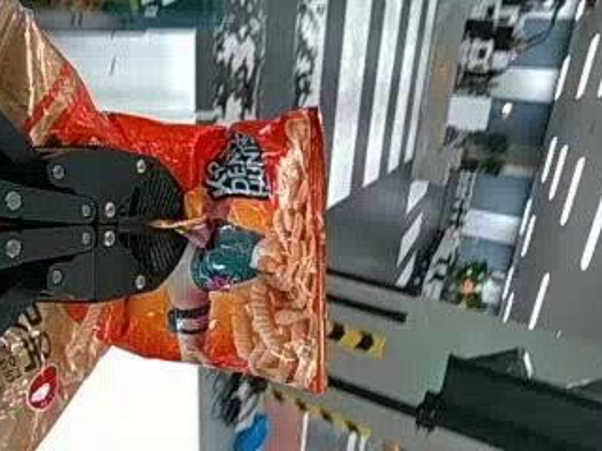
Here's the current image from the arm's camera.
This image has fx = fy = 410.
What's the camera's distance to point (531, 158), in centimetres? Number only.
1341.2
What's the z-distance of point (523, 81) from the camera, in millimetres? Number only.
12892
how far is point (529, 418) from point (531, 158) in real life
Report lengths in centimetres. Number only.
1416.1
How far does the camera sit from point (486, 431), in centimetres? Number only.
146.1
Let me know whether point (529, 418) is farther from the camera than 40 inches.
Yes.
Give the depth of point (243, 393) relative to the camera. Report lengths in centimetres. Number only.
262.6
